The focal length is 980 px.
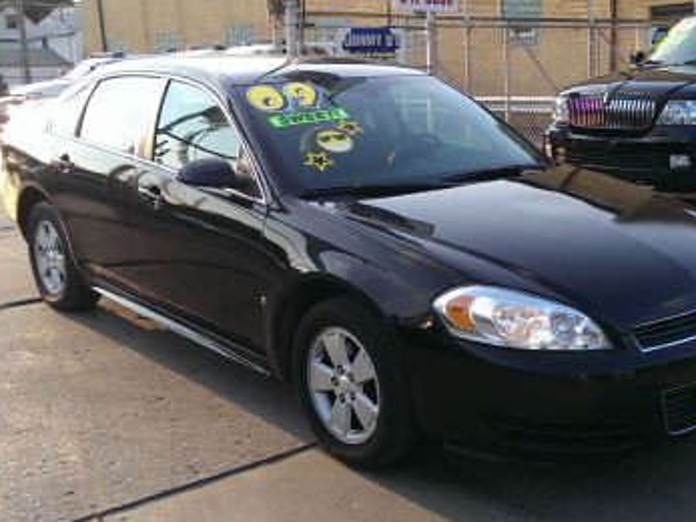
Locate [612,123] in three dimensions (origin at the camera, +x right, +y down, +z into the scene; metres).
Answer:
(2.23, -1.16, 8.17)

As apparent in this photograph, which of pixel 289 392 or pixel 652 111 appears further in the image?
pixel 652 111

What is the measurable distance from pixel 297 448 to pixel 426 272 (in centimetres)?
111

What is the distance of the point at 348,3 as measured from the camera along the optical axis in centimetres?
2483

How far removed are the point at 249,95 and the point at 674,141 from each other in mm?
4515

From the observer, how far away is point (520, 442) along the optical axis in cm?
328

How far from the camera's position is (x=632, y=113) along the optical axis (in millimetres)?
8023

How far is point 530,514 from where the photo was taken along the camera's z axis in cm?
342

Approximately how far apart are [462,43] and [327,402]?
18726 millimetres

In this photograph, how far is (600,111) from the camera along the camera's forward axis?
8.25 meters

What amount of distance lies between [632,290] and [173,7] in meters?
29.7

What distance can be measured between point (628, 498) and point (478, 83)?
18269 mm

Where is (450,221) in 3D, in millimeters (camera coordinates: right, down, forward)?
(396, -151, 3783)

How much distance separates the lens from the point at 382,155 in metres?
4.42

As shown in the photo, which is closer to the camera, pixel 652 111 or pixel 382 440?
pixel 382 440

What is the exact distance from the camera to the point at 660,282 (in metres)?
3.44

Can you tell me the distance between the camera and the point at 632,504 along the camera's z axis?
11.4ft

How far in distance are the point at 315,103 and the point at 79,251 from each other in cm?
189

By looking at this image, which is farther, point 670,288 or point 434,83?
point 434,83

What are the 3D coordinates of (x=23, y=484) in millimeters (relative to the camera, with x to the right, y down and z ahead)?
(-1242, 859, 3869)

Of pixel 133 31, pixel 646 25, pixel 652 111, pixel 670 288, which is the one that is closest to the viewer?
pixel 670 288

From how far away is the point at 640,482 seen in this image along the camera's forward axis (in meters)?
3.62

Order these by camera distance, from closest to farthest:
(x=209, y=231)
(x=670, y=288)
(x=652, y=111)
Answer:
(x=670, y=288), (x=209, y=231), (x=652, y=111)
